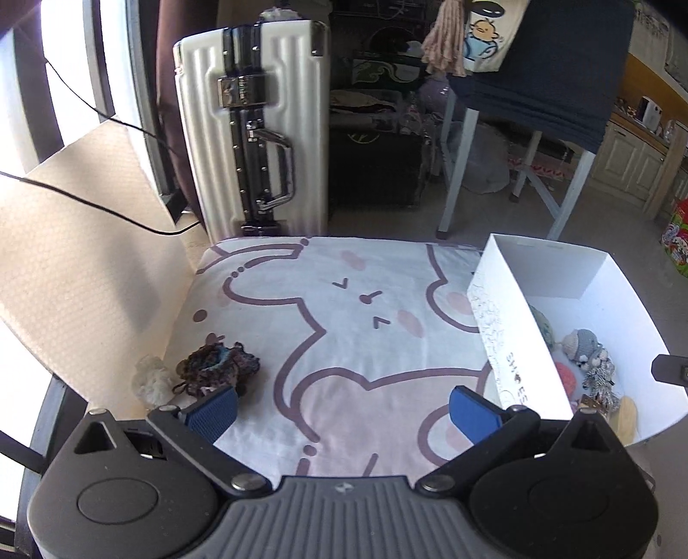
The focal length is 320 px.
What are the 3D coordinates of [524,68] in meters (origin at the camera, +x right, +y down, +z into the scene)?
(0.391, -0.516, 0.449)

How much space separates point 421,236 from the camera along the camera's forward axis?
83.0 cm

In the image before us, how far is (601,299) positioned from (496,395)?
0.28 metres

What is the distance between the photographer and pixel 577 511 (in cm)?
4.0

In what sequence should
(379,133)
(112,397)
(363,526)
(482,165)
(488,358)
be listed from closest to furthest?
(363,526) < (112,397) < (488,358) < (379,133) < (482,165)

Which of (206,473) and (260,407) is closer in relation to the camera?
(206,473)

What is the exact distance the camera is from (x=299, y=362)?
1.264ft

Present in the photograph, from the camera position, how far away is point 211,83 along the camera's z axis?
0.34 m

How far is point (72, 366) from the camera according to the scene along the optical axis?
245 millimetres

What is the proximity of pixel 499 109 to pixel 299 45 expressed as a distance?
1.646 ft

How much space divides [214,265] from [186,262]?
4.9 centimetres

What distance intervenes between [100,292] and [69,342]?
72 millimetres

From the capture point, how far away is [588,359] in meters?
0.37

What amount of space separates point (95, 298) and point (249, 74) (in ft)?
1.15

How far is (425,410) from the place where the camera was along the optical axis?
338 millimetres

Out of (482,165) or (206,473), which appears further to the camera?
(482,165)

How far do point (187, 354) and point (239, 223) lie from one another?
25.4 cm

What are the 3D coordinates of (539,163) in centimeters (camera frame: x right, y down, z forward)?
(96.2, -71.1, 121.0)

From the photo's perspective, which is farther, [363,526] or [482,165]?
[482,165]

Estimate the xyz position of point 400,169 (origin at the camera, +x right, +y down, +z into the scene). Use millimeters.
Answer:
(168, -402, 844)

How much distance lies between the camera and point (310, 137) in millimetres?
417

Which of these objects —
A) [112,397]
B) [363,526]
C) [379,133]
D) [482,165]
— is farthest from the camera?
[482,165]

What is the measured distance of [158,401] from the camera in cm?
32.4
